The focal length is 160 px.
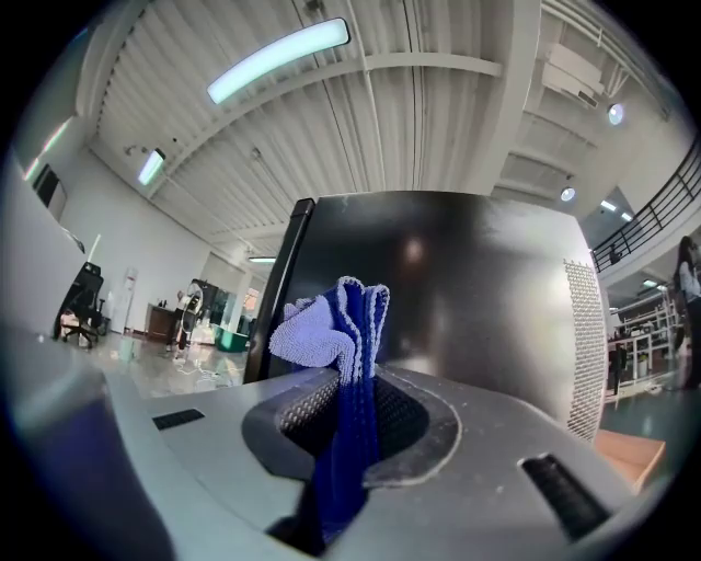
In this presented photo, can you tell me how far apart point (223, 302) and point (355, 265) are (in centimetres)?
563.9

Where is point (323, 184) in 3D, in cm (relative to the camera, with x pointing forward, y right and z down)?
(200.6, -43.2, -132.8)

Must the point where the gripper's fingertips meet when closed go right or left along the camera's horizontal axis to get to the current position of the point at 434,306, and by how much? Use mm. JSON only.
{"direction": "right", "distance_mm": 61}

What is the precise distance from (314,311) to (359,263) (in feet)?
0.18

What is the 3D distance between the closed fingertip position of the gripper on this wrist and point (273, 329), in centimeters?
7.1

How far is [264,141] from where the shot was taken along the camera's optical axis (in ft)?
4.62

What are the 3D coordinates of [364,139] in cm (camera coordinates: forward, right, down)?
(137.5, 8.5, -147.0)

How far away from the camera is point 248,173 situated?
5.985ft

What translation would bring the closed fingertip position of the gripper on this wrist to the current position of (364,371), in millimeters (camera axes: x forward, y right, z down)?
(-18, 12, -2)

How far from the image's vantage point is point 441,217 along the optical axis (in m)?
0.13

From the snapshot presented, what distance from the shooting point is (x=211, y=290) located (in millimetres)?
3829

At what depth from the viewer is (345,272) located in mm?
130

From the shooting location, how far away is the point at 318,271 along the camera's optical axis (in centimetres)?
13.7

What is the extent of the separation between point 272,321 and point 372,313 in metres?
0.09

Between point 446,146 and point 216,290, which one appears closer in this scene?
point 446,146

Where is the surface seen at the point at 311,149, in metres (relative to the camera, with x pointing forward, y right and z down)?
(1.530, -0.498, -1.510)

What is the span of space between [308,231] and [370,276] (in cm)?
8.2

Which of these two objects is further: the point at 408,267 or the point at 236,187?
the point at 236,187

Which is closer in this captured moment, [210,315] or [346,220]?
[346,220]

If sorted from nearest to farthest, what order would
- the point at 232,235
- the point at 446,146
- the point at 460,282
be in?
the point at 460,282 → the point at 446,146 → the point at 232,235

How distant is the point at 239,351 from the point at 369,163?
583.4cm

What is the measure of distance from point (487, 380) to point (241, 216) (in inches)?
149.46

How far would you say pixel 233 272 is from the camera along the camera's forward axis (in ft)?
14.09

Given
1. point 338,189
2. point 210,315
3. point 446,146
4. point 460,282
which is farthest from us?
point 210,315

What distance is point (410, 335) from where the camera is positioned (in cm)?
10.4

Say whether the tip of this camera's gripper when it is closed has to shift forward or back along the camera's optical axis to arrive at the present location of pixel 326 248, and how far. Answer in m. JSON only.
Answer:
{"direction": "forward", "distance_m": 0.038}

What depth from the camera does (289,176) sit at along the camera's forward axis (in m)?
1.90
